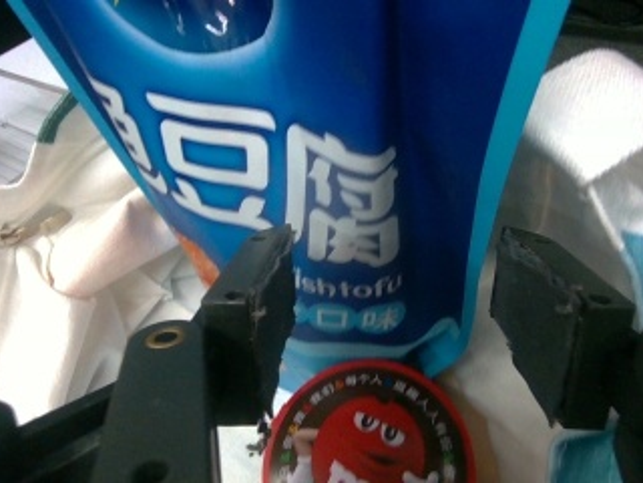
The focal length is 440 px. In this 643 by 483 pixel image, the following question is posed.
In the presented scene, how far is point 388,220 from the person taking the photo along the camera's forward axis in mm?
108

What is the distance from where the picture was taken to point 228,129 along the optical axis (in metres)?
0.112

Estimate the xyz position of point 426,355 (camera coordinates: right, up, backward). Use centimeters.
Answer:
(3.9, -4.1, -15.7)

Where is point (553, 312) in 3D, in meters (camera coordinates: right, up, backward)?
(0.041, -0.013, -0.075)

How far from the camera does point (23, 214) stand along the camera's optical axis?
0.770 ft

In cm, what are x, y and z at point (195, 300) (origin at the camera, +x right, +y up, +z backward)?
(-7.6, -3.6, -27.1)

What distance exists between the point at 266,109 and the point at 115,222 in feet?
0.470

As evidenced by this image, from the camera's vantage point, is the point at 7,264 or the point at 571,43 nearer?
the point at 7,264

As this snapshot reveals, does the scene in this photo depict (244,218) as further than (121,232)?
No

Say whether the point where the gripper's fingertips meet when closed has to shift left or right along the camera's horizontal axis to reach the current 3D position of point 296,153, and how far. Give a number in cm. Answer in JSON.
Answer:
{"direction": "left", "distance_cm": 2.2}

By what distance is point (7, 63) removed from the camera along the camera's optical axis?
22.07 inches

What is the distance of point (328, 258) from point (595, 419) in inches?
2.64

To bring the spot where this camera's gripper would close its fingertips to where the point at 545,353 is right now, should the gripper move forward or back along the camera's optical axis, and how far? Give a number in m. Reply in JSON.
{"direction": "back", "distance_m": 0.034}

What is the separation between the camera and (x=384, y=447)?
130 mm

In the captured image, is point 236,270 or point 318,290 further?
point 318,290

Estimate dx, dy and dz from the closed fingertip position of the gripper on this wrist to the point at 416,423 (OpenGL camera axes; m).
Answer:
(0.013, -0.050, -0.022)

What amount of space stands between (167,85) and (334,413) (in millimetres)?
107

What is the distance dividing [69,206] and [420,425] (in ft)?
0.701

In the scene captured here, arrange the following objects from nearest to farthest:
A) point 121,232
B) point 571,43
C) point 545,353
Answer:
point 545,353 → point 121,232 → point 571,43

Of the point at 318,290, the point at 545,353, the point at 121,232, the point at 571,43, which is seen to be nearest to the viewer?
the point at 545,353

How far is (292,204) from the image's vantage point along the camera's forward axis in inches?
4.16

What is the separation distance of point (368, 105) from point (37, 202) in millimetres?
212

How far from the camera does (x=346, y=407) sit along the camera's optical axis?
0.461 feet

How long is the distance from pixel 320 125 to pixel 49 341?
0.179 m

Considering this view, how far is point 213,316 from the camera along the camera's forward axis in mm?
73

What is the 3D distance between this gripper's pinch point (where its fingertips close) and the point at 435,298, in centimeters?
3.3

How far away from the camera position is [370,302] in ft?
0.426
